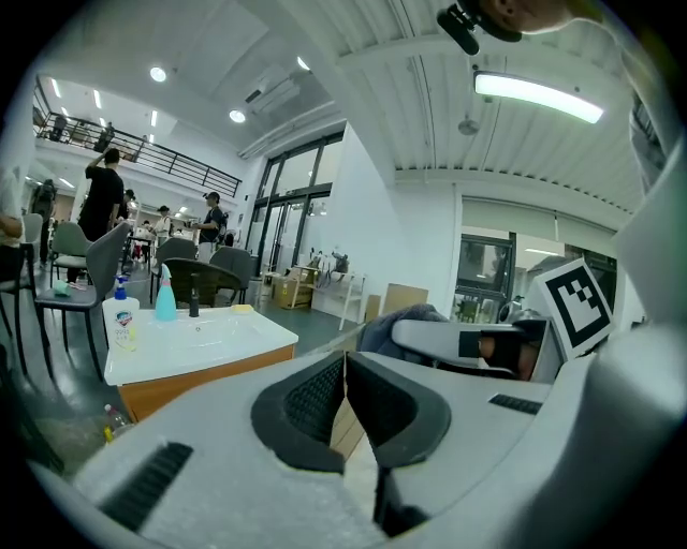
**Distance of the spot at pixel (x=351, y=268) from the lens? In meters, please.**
2.9 meters

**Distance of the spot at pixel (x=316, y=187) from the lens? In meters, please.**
3.8 meters

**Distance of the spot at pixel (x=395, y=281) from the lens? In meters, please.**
2.5 meters

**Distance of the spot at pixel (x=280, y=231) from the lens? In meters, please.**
4.4 meters

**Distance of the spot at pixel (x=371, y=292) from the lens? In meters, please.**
2.6 meters

